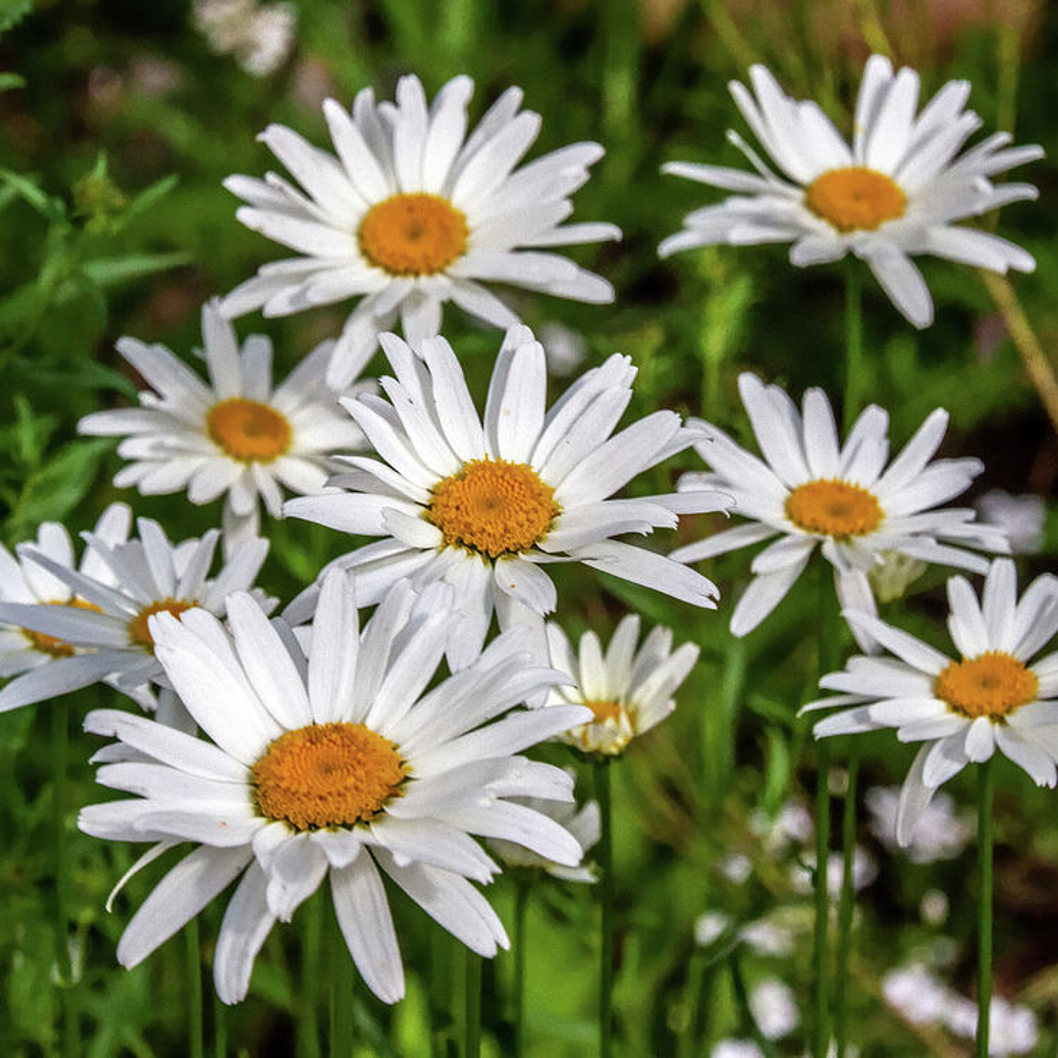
**Question:** please estimate depth for the white petal seen at (368, 927)
**Answer:** 10.3 inches

**Question:** Depth reading at the spot at pixel (661, 840)?
**Answer:** 19.1 inches

**Question:** depth from camera for the yellow pollen disc seen at (326, 775)
**Answer:** 10.6 inches

**Question:** Quick sanity check: the green stem seen at (853, 347) more than 27 inches out from the camera? Write 1 for yes and 0 for no.
**Answer:** 0

**Question:** The green stem seen at (853, 347) to the white daisy flower seen at (331, 778), how far?
**Answer:** 4.6 inches

